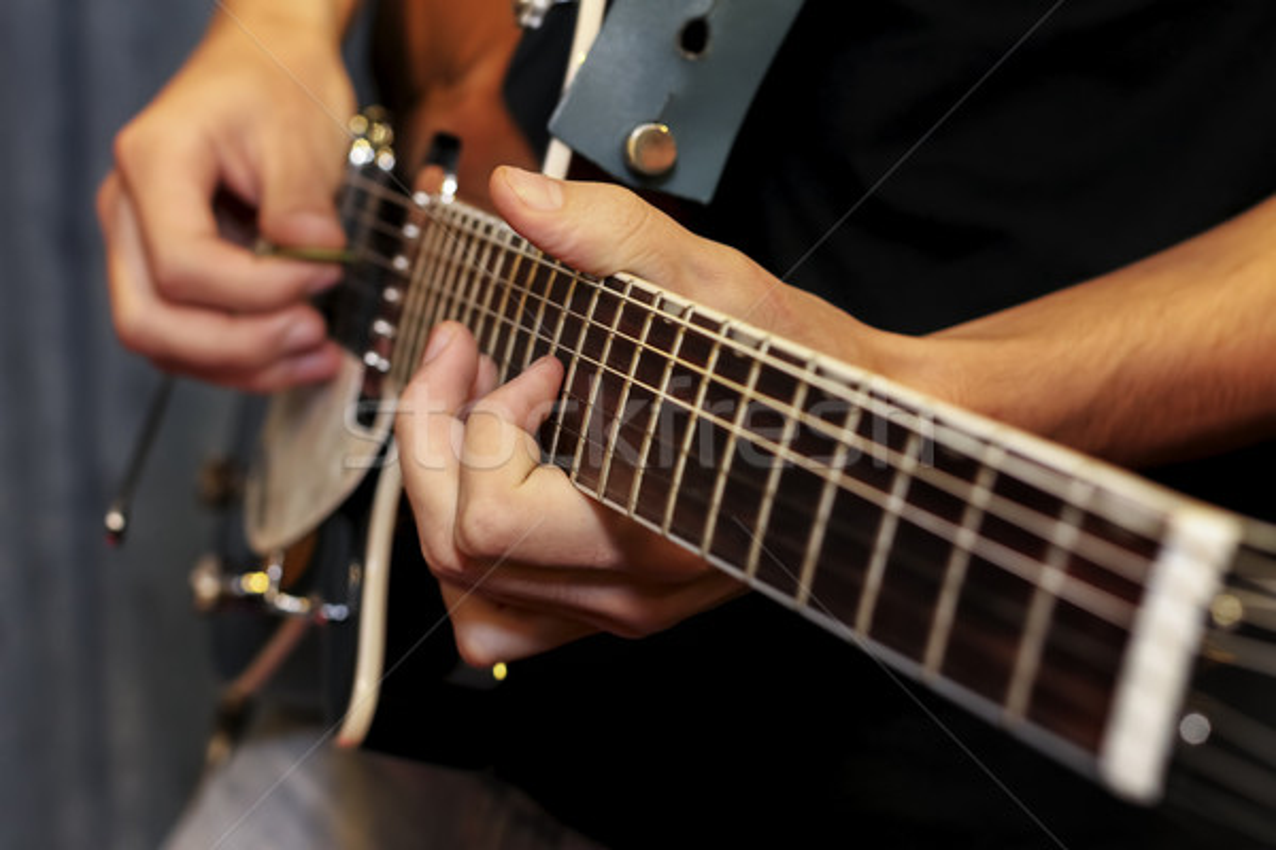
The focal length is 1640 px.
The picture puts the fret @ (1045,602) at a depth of 0.336 meters.
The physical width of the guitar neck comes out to 0.055 meters.
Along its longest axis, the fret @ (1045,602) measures 0.051 meters.
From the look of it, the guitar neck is 0.371 meters from the camera.
